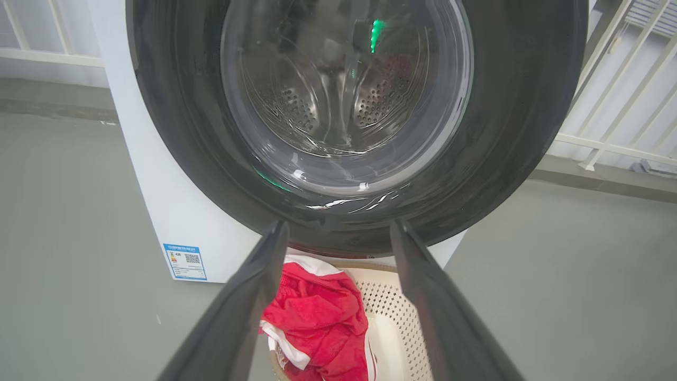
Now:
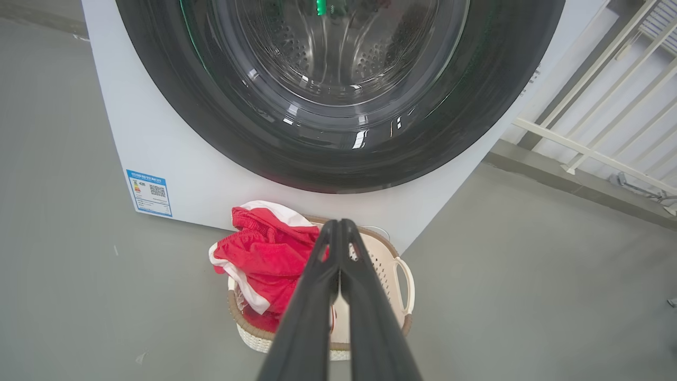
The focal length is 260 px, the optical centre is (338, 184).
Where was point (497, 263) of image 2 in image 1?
[533, 279]
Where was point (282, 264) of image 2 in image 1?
[317, 316]
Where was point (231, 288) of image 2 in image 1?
[272, 348]
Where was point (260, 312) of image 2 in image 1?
[301, 367]
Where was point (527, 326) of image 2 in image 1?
[576, 342]
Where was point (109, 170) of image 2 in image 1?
[144, 242]
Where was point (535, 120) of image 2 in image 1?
hidden
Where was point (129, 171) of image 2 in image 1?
[165, 245]
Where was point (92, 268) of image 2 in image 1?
[139, 341]
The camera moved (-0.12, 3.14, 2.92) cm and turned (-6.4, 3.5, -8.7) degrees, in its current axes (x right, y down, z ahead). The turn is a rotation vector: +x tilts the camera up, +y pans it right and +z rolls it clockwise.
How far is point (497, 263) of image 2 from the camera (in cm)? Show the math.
In image 1: (533, 279)
Lens distortion: small
Without the rotation = (533, 279) rotated by (6.4, -3.5, 8.7) degrees = (490, 269)
Disparity in x = 490 - 497 = -7 px, too small to triangulate
Depth by eye ~ 78.4 cm
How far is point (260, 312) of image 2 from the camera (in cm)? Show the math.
In image 1: (301, 367)
Lens distortion: small
Without the rotation = (301, 367) rotated by (6.4, -3.5, 8.7) degrees = (264, 320)
Disparity in y = 320 - 312 = 8 px, too small to triangulate
Depth by eye ~ 39.2 cm
